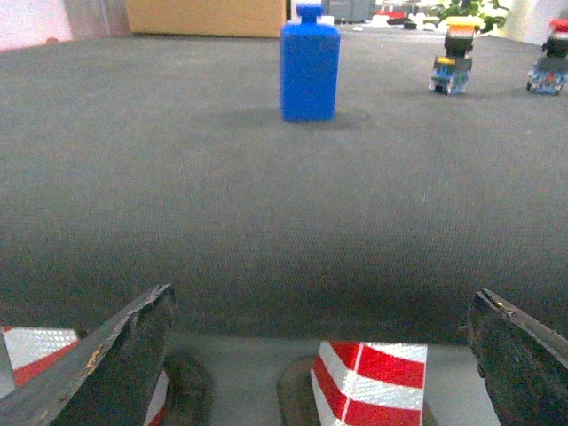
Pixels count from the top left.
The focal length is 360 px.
The range from the camera to pixel [421, 311] is 18.8 cm.
Between pixel [229, 204] and pixel [482, 129], the distance is 23.9 cm.
The range from the camera to pixel [482, 129] is 31.2 cm.
Of pixel [554, 341] and pixel [229, 204], the camera is closer to pixel [554, 341].
The depth of pixel [497, 110] is 36.5 cm.
In the comparison between pixel [393, 390] and pixel [113, 332], the closer to the camera is pixel [113, 332].
